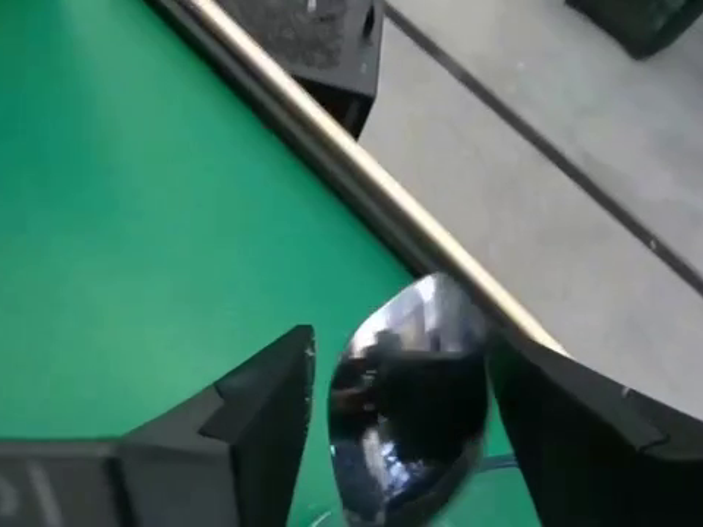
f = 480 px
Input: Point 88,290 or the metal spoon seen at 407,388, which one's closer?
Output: metal spoon seen at 407,388
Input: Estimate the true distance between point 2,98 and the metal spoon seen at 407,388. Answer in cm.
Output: 32.2
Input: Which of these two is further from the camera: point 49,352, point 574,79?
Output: point 574,79
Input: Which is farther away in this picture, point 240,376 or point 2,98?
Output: point 2,98
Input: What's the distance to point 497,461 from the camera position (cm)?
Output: 27.3
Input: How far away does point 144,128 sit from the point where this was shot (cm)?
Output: 31.0
